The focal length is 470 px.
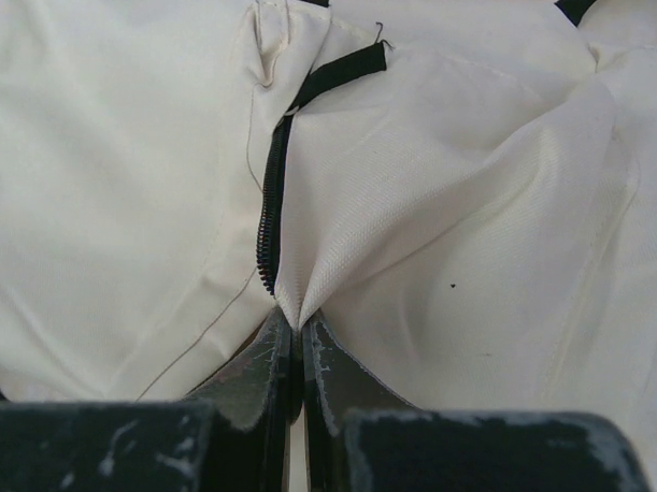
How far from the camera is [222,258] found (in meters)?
0.23

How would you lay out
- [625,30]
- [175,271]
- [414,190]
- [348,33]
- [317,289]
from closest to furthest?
[317,289] → [414,190] → [348,33] → [175,271] → [625,30]

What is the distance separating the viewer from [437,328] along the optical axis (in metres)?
0.21

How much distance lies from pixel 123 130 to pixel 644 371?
30.7cm

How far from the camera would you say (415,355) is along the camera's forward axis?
213 mm

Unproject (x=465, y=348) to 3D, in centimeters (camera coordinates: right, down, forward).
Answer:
(6.2, 4.7, 21.2)

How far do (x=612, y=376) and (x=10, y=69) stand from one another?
37.9 centimetres

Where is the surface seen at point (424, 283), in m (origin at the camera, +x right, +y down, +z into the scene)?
(0.042, 0.016, 0.206)

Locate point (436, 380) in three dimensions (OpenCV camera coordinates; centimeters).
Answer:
(4.9, 6.2, 21.5)

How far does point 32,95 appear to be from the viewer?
26.6 centimetres

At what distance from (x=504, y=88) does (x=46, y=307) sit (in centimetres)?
25.7

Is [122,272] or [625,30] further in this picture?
[625,30]

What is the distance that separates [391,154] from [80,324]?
18.1 centimetres

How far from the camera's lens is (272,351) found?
0.10 m

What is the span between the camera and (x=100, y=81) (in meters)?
0.26

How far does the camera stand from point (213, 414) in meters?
0.04

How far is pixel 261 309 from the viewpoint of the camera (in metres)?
0.22

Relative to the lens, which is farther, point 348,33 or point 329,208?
point 348,33

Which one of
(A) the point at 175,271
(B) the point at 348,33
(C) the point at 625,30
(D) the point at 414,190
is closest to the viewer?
(D) the point at 414,190

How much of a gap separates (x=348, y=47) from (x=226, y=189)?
0.09 metres

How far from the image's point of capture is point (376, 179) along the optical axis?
0.532ft

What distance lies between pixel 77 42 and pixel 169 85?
0.218 feet
